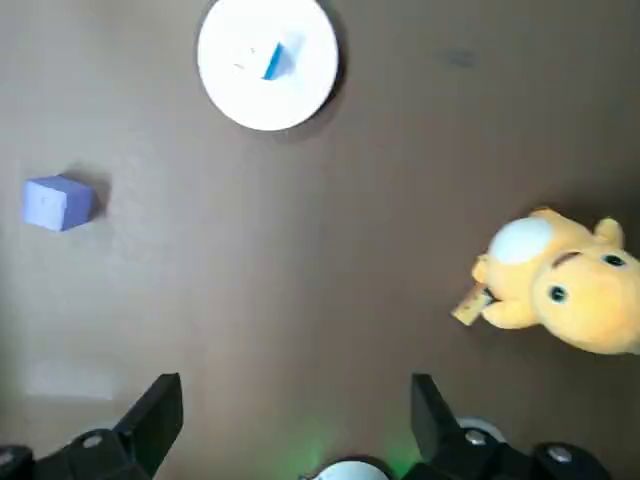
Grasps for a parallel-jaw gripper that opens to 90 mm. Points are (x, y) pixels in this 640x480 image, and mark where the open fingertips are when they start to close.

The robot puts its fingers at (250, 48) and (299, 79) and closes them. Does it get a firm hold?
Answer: No

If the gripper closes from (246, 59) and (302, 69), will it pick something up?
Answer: No

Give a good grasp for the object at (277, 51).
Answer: [[232, 45], [283, 68]]

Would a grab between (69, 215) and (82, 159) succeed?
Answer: No

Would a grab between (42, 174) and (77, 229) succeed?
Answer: Yes

